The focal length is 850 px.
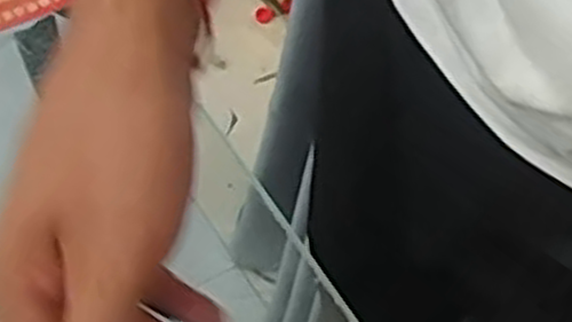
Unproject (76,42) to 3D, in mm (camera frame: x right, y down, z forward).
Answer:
(-67, -38, 272)

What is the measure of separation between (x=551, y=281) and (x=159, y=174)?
275 millimetres

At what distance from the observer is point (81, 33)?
0.27 metres

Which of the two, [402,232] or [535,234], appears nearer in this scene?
[535,234]

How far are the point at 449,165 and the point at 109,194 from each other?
0.972ft

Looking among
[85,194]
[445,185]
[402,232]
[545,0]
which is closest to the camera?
[85,194]

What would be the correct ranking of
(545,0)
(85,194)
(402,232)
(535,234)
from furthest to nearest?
1. (402,232)
2. (535,234)
3. (545,0)
4. (85,194)

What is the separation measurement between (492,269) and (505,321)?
30 millimetres

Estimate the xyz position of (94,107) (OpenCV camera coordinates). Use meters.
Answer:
(-0.058, -0.016, 0.254)

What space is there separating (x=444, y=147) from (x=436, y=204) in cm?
3.8

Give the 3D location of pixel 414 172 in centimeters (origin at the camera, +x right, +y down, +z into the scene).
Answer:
(7.6, 0.8, 53.3)

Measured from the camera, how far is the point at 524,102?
0.35 metres

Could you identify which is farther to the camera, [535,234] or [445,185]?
[445,185]

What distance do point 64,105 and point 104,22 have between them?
0.03m

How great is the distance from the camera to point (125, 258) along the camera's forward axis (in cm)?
24.3

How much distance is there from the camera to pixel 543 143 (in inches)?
17.11

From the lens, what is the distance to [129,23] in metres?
0.26

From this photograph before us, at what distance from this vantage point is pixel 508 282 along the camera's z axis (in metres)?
0.49

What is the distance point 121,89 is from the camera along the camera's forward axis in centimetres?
25.4

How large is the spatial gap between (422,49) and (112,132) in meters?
0.28

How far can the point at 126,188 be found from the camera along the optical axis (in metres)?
0.24

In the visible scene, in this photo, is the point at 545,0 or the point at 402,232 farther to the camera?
the point at 402,232

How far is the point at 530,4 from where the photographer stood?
1.026 feet
